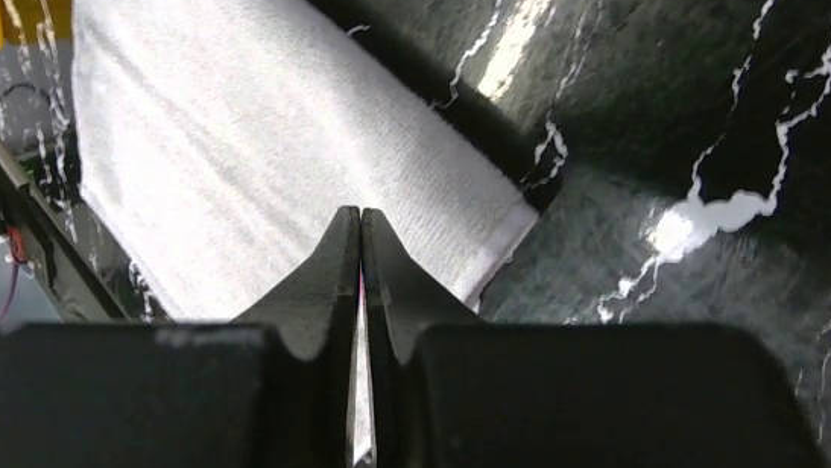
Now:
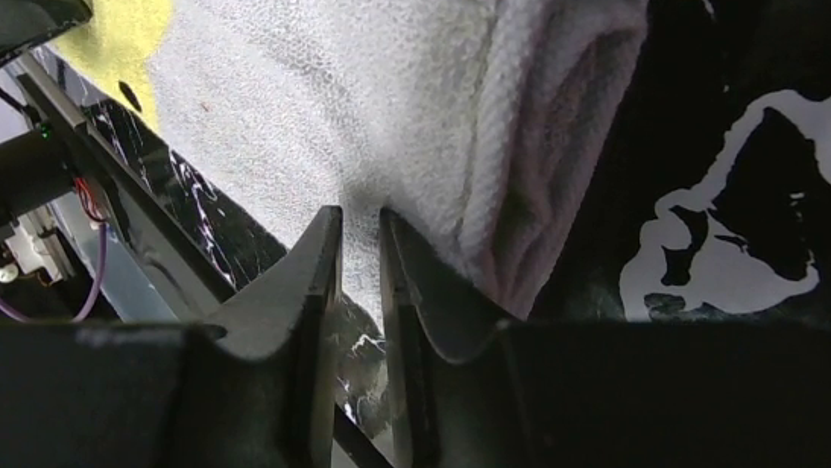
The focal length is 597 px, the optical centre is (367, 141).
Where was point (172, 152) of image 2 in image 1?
[134, 265]
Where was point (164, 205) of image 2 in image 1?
[108, 284]
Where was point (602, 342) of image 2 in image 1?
on the gripper
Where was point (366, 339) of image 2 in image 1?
hidden
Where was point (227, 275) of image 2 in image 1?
hidden
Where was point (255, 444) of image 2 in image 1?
on the gripper
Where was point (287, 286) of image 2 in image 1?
on the gripper
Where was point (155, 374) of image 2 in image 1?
on the gripper
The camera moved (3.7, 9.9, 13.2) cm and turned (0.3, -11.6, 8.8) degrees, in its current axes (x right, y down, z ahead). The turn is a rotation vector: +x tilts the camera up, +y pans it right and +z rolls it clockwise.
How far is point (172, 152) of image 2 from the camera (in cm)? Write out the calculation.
Match in image 1: (134, 265)
Lens distortion: small
With the camera's turn undone = (134, 265) rotated by (-0.3, 11.6, -8.8) degrees = (284, 285)
Parallax in y = 285 − 152 = 133 px
Pixels from centre = 285 − 141 = 144 px
Depth = (focal length × move down − pixels from centre × move ahead) ÷ parallax = (597 × 9.9 − 144 × 13.2) ÷ 133 = (5910.3 − 1900.8) ÷ 133 = 4009.5 ÷ 133 = 30.1 cm
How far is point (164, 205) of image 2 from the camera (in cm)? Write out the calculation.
Match in image 1: (108, 284)
Lens distortion: small
With the camera's turn undone = (108, 284) rotated by (-0.3, 11.6, -8.8) degrees = (264, 306)
Parallax in y = 306 − 205 = 101 px
Pixels from centre = 306 − 141 = 165 px
Depth = (focal length × move down − pixels from centre × move ahead) ÷ parallax = (597 × 9.9 − 165 × 13.2) ÷ 101 = (5910.3 − 2178) ÷ 101 = 3732.3 ÷ 101 = 37.0 cm
